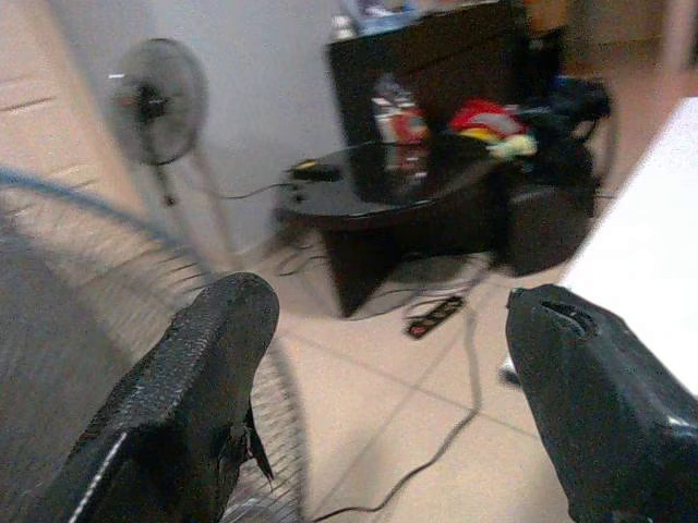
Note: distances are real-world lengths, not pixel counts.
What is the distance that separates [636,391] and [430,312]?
1256mm

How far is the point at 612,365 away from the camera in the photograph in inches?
2.57

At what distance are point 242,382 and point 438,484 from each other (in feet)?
3.028

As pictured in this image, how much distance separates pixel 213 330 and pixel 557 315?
0.058m

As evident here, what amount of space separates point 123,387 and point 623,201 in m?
0.538

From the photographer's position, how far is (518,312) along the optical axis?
92mm

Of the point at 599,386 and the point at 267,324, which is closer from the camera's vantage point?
the point at 599,386

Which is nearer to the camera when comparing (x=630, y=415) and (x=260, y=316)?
(x=630, y=415)

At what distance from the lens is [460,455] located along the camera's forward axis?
909 mm

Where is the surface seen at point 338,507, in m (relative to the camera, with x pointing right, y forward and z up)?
(-0.029, 0.880, -0.492)

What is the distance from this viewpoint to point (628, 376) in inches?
2.46

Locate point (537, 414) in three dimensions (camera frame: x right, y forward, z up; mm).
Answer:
(37, 90, -31)

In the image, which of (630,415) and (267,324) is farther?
(267,324)

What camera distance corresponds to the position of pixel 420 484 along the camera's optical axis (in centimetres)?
88.3

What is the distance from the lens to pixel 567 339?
0.245ft

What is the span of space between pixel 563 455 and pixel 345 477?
3.123 feet

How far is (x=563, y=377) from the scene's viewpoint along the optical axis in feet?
0.257

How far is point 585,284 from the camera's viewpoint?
38.1 cm

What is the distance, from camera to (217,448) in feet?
0.216

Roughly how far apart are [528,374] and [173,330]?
69 mm

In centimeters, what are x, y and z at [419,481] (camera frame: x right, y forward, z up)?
(13.2, 88.8, -44.3)
